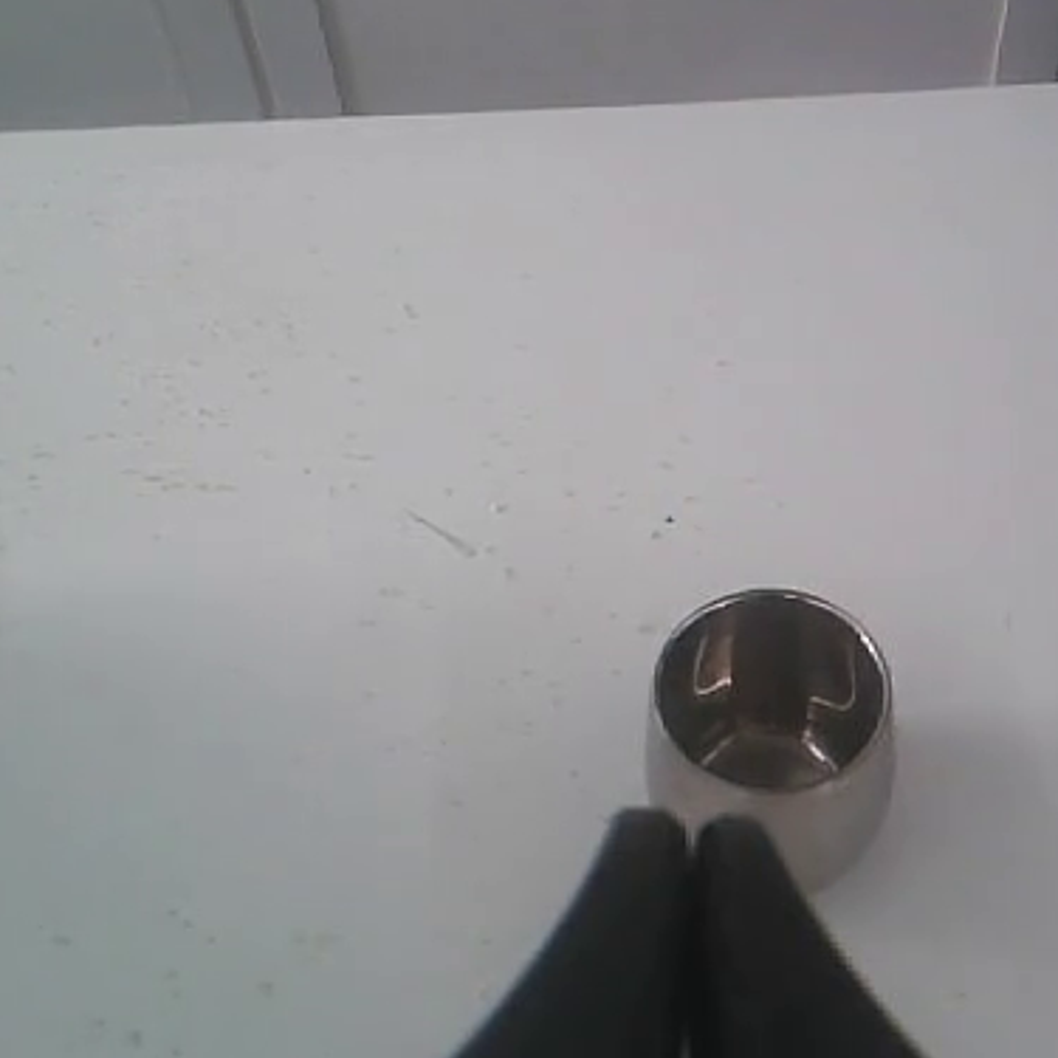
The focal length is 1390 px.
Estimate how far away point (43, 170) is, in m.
0.679
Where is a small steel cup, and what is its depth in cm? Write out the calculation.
Pixel: (771, 701)
Edge pixels: (658, 664), (889, 782)
Size in pixels = sqrt((889 - 658)**2 + (782 - 664)**2) = 259 px
Real size ~ 7.5 cm
Depth = focal length * real size / size in pixels = 1390 * 7.5 / 259 = 40.3 cm
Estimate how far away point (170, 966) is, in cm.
41.9
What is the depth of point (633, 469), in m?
0.539
